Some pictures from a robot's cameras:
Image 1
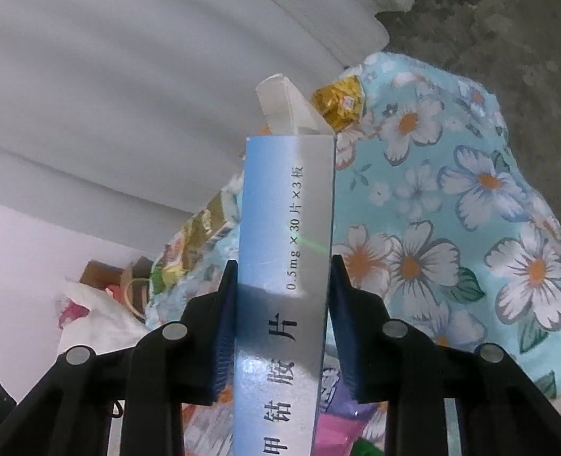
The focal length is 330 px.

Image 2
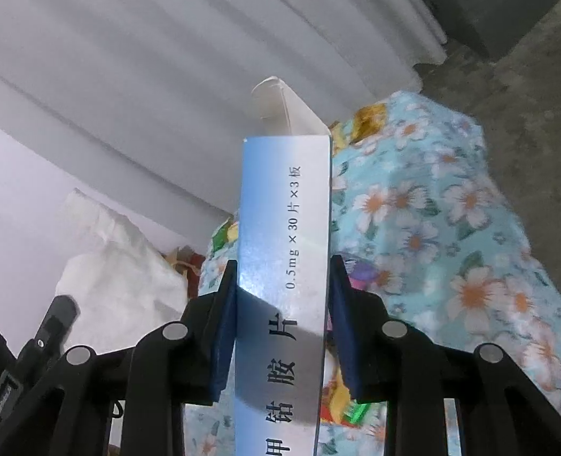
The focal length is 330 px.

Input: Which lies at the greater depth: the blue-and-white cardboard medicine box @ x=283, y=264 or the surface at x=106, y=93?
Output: The surface at x=106, y=93
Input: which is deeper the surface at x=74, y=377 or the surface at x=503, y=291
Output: The surface at x=503, y=291
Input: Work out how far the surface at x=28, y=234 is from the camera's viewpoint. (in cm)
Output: 125.9 centimeters
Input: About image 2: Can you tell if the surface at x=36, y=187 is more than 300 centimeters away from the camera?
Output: No
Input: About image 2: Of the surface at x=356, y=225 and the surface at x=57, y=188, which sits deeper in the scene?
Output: The surface at x=57, y=188
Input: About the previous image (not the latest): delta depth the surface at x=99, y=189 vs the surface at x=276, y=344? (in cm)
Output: 107.0 centimeters
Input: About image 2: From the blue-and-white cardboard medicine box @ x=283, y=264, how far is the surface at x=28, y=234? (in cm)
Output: 168.7 centimeters
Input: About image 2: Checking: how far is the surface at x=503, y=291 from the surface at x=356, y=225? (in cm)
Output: 21.9 centimeters
